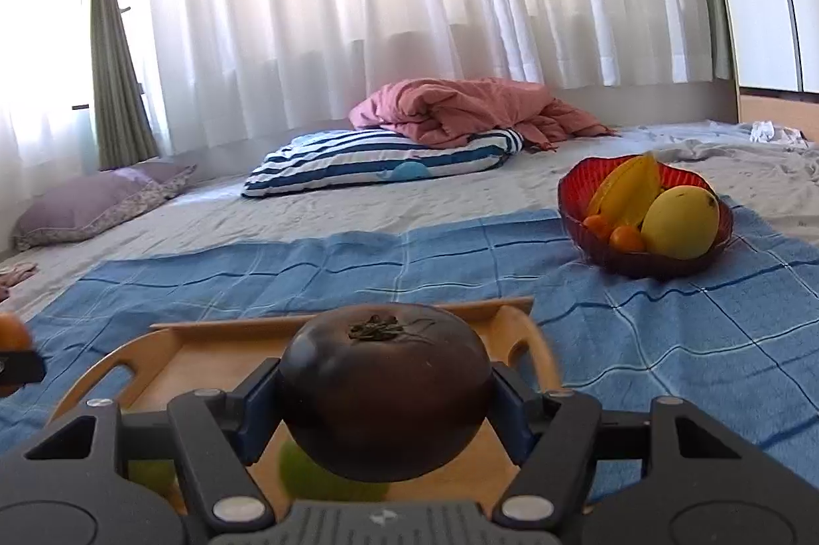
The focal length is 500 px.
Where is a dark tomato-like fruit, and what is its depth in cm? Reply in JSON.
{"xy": [385, 398], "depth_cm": 11.0}
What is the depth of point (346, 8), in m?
1.587
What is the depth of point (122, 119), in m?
1.597
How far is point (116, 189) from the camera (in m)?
1.400
